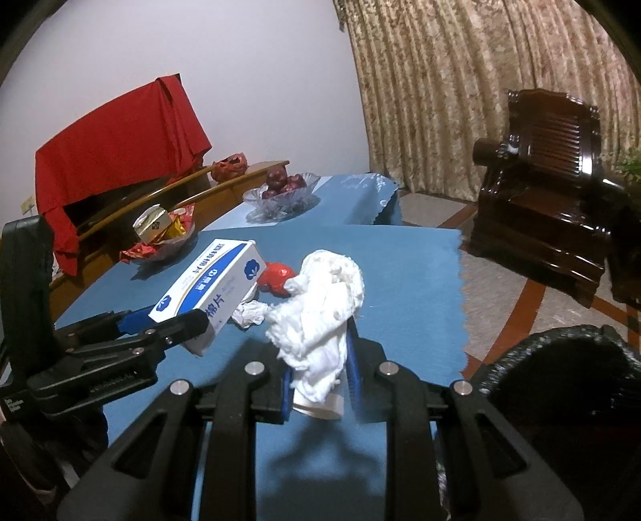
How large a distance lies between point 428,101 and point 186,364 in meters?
2.31

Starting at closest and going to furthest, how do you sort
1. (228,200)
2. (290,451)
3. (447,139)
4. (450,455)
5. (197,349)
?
(450,455)
(197,349)
(290,451)
(228,200)
(447,139)

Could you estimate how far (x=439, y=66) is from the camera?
134.2 centimetres

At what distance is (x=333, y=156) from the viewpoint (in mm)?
2207

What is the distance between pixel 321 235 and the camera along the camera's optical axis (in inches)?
22.23

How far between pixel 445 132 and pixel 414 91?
46.4cm

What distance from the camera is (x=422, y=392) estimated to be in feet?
0.21

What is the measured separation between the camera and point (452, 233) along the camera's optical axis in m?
0.45

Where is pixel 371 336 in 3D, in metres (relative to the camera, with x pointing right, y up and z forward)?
(0.066, -0.096, 0.306)

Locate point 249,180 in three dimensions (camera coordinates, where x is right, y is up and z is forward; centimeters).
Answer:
(-44.6, 51.1, 142.7)

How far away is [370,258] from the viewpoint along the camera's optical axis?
1.478ft

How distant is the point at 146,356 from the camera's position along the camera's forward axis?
0.303 ft

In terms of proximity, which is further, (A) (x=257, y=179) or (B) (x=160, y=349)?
(A) (x=257, y=179)

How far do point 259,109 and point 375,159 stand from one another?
1.34 meters

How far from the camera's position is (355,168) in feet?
7.88

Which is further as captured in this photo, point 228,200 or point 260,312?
point 228,200

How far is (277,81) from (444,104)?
1.40 metres
